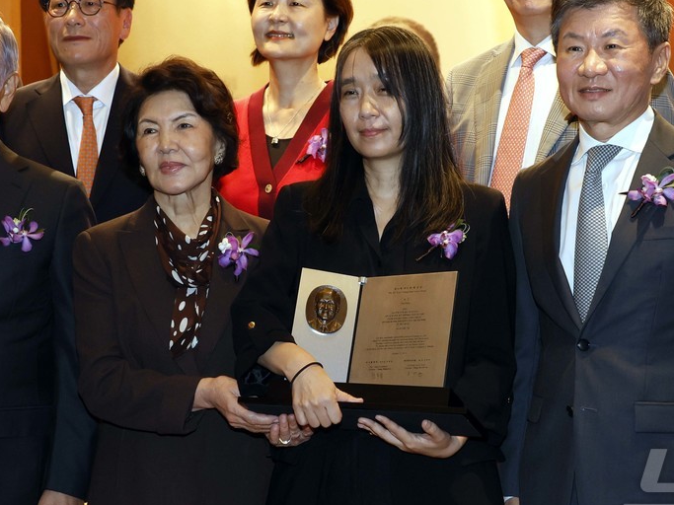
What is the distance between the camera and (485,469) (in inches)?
98.2

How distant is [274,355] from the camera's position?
2.47 metres

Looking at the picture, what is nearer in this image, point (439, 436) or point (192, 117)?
point (439, 436)

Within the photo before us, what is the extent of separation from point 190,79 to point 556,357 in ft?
3.54

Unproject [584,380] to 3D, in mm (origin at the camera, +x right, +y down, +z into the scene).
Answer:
(482, 249, 2411)

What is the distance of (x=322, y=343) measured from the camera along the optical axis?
2.48 metres

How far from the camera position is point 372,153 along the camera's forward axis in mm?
2595

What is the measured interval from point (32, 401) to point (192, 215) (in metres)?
0.57

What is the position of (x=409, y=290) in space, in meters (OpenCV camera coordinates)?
(0.14, 0.07, 2.39)

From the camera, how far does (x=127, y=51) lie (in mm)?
6437

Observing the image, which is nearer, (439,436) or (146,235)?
(439,436)

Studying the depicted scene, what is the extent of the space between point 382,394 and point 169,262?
682 millimetres

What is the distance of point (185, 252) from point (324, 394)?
23.9 inches

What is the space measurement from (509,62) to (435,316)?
4.09 feet

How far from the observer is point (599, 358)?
2405 mm

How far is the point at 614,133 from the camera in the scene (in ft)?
8.42

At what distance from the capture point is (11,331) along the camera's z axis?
283 cm

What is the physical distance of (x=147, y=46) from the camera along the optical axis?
6402mm

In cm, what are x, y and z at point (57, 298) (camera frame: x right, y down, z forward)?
(-66, 11, 289)

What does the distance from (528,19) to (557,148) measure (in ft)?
1.45
